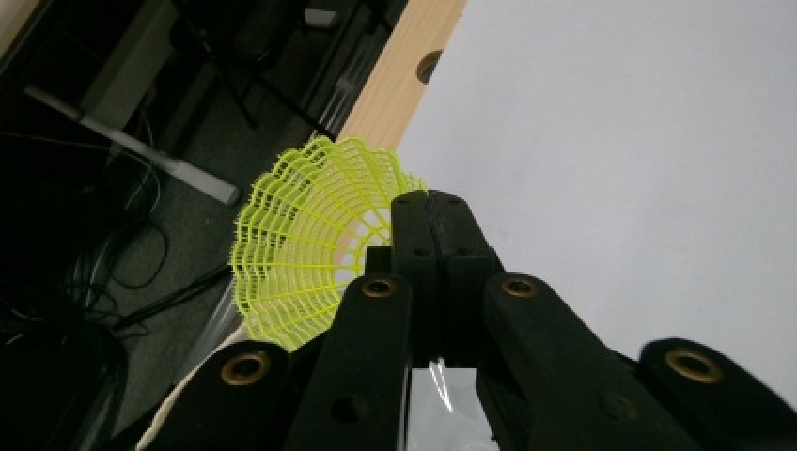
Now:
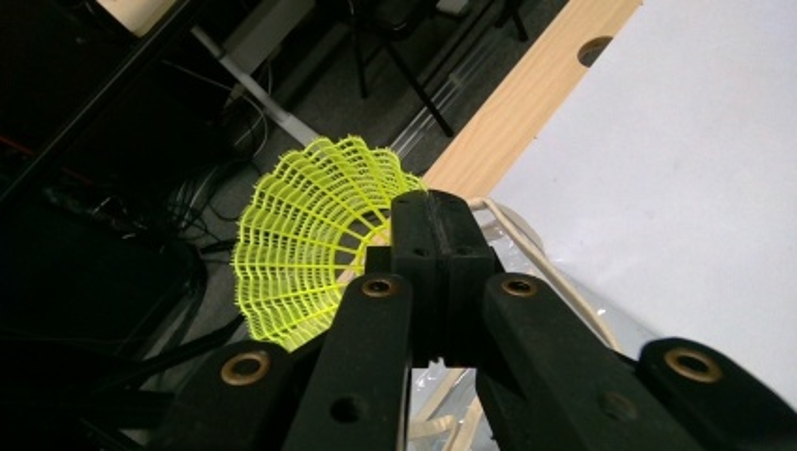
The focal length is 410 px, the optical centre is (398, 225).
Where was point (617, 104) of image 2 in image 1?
[456, 121]
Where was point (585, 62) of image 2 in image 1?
[423, 79]
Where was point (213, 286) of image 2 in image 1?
[135, 363]
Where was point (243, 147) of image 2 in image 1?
[137, 205]
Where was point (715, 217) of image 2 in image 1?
[559, 222]
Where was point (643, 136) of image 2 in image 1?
[485, 150]
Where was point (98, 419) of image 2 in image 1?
out of view
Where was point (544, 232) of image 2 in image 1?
hidden
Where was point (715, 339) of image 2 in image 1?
hidden
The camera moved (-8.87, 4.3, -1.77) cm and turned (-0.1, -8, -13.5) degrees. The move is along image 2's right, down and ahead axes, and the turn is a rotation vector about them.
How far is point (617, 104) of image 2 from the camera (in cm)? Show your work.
Same point in image 1: (456, 121)
Lens distortion: small
Without the rotation = (456, 121) rotated by (0.1, 8, 13.5) degrees = (539, 141)
Parallax in x = 539 - 617 = -78 px
Pixels from centre = 539 - 398 = 141 px
Depth = (focal length * move right - pixels from centre * move ahead) / parallax = (410 * (-8.87) - 141 * (-1.77)) / (-78) = (-3636.7 - (-249.57)) / (-78) = -3387.13 / (-78) = 43.4 cm
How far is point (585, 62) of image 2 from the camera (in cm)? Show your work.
Same point in image 1: (423, 79)
Lens distortion: small
Without the rotation = (423, 79) rotated by (0.1, 8, 13.5) degrees = (516, 92)
Parallax in x = 516 - 585 = -69 px
Pixels from centre = 516 - 398 = 118 px
Depth = (focal length * move right - pixels from centre * move ahead) / parallax = (410 * (-8.87) - 118 * (-1.77)) / (-69) = (-3636.7 - (-208.86)) / (-69) = -3427.84 / (-69) = 49.7 cm
